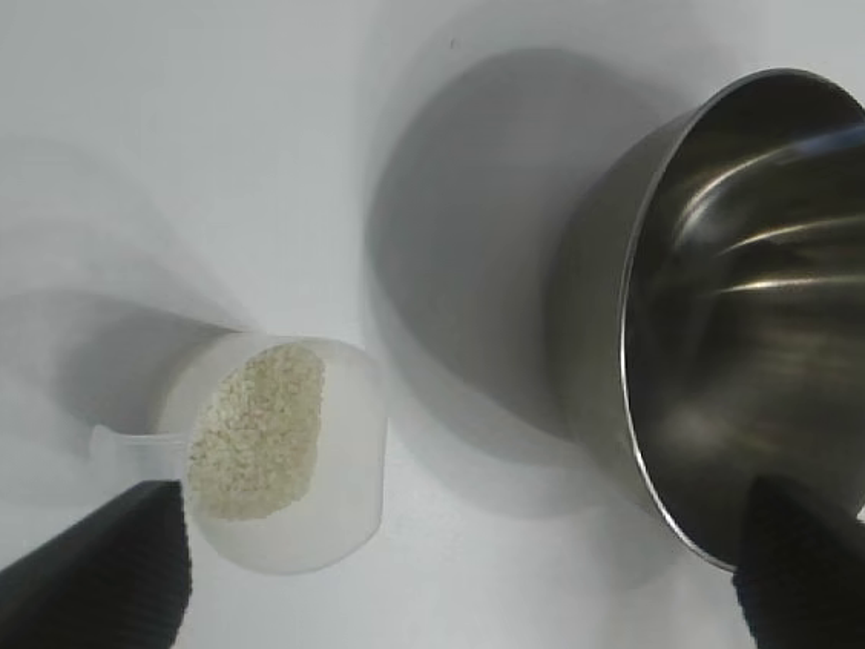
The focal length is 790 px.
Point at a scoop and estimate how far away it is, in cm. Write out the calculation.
Pixel: (325, 525)
Edges: (91, 443), (382, 460)
Span in pixels = √((382 − 91)² + (460 − 443)²) = 291 px
Actual span ≈ 10.3 cm
Depth = focal length × actual span ÷ span in pixels = 790 × 10.3 ÷ 291 = 28.0 cm
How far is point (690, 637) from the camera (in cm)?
49.0
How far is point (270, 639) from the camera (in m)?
0.333
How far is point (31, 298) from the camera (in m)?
0.272
